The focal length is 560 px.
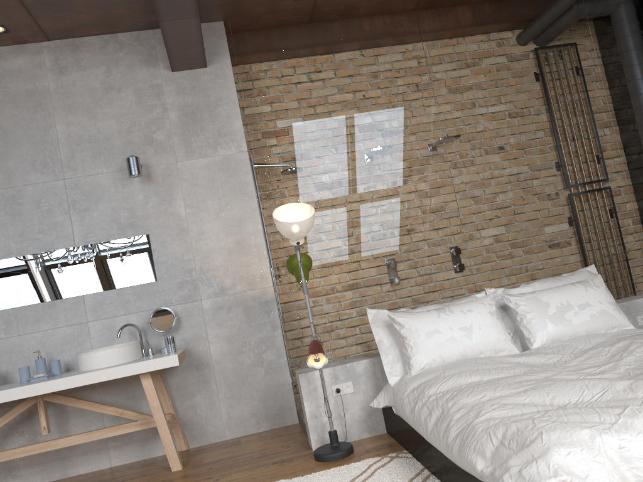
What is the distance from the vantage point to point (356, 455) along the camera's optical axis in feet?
10.9

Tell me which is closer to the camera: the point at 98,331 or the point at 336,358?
the point at 336,358

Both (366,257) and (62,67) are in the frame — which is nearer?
(366,257)

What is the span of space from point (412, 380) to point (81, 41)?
3.67 m

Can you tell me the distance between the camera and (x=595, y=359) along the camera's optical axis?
2910mm

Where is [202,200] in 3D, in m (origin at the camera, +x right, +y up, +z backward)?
(-0.96, 0.33, -4.49)

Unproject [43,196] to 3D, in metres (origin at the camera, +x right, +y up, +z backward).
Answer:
(-2.16, 0.35, -4.31)

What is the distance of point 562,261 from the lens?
4209 millimetres

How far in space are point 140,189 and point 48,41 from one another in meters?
1.39

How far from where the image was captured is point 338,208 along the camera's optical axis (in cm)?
400

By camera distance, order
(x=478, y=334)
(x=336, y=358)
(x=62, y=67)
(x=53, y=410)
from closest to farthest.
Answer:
(x=478, y=334) → (x=336, y=358) → (x=53, y=410) → (x=62, y=67)

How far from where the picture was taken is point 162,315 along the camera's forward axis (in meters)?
4.25

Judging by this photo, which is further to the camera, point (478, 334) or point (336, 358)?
point (336, 358)

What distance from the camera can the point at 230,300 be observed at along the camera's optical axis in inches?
175

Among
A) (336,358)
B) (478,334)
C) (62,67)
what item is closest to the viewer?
(478,334)

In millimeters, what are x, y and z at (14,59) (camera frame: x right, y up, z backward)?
(-2424, 1429, -4391)

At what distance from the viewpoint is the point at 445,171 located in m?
4.15

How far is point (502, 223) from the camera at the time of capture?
4167 mm

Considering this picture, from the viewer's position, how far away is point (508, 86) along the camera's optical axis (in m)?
4.29

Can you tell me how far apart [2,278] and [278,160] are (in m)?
2.28

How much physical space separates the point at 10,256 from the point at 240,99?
231 centimetres

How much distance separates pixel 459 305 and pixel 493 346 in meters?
0.33

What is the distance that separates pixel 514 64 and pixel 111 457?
4.30 meters
